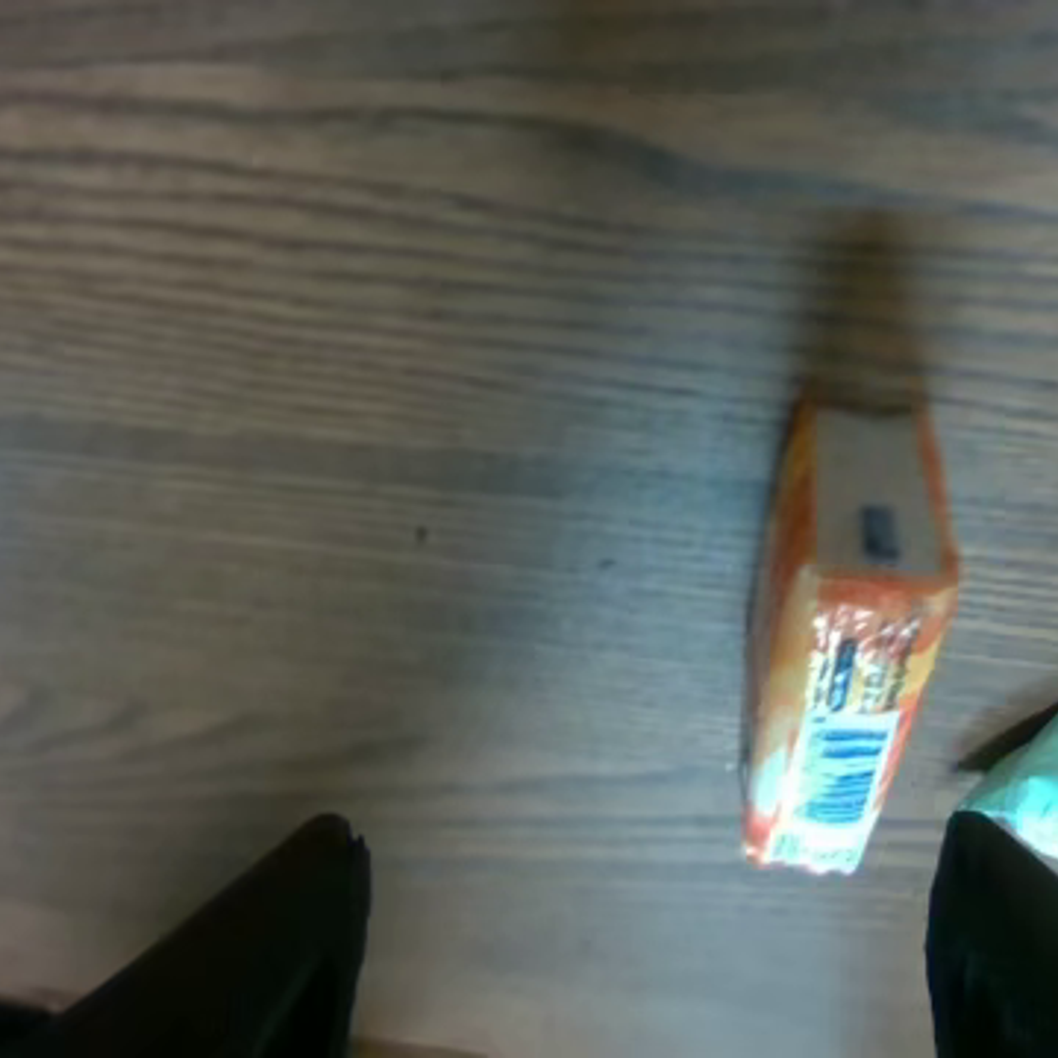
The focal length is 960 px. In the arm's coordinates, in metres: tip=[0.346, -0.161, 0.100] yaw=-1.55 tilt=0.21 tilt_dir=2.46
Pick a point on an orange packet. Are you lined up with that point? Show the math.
Orange packet: pixel (859, 568)
Where the gripper would land: (705, 388)
Gap right in the picture: about 0.027 m
Gap up in the picture: about -0.003 m
Picture right, in the arm's axes = (cos(yaw), sin(yaw)) = (cos(-1.55), sin(-1.55)) = (0.021, -1.000)
Picture up, in the arm's axes = (-sin(yaw), cos(yaw)) = (1.000, 0.021)
Move = gap right * picture right + gap up * picture up = 0.027 * (0.021, -1.000) + (-0.003) * (1.000, 0.021) = (-0.002, -0.027) m
New position = tip + move = (0.346, -0.161) + (-0.002, -0.027) = (0.344, -0.188) m
Distance to move = sqrt((-0.002)^2 + (-0.027)^2) = 0.027 m
Lined up (within 0.02 m)? 0.027 >= 0.02, so no
